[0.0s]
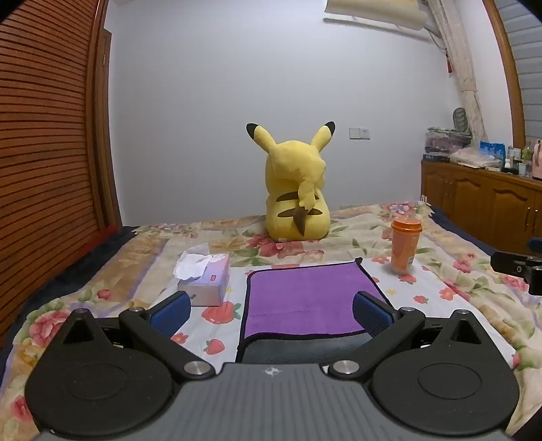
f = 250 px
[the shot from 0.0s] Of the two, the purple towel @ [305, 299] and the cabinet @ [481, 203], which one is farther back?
Of the purple towel @ [305, 299] and the cabinet @ [481, 203], the one farther from the camera is the cabinet.
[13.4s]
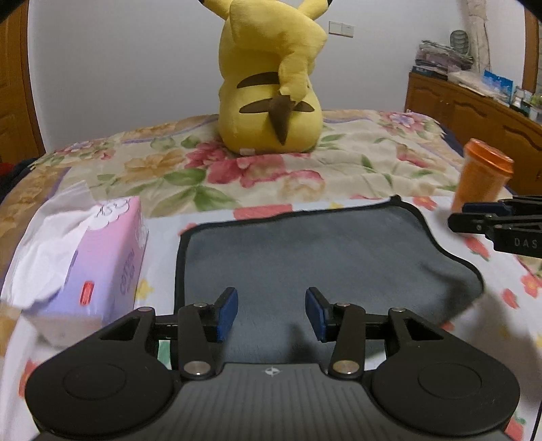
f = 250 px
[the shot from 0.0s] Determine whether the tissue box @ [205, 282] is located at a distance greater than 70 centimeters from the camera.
No.
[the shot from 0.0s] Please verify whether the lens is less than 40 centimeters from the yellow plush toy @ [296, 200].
No.
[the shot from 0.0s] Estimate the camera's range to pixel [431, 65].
The distance from the camera to pixel [431, 65] is 154.1 centimeters.
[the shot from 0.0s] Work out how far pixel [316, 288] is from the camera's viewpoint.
By my estimate, pixel [316, 288] is 55.4 centimeters from the camera.
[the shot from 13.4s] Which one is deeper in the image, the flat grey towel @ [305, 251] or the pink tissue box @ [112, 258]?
Of the pink tissue box @ [112, 258] and the flat grey towel @ [305, 251], the one with the larger depth is the flat grey towel.
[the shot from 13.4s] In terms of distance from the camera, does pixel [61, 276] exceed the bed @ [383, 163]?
No.
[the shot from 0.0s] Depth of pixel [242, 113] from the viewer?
The camera is separated from pixel [242, 113] by 168.6 centimeters.
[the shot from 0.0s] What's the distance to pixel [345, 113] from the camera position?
Pixel [345, 113] sits 172.1 centimeters from the camera.
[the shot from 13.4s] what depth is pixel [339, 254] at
The picture puts pixel [339, 254] at a depth of 25.3 centimeters.
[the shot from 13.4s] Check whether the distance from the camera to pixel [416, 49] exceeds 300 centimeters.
No.
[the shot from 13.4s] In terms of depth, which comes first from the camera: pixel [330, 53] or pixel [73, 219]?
Comparing pixel [330, 53] and pixel [73, 219], the smaller distance from the camera belongs to pixel [73, 219].
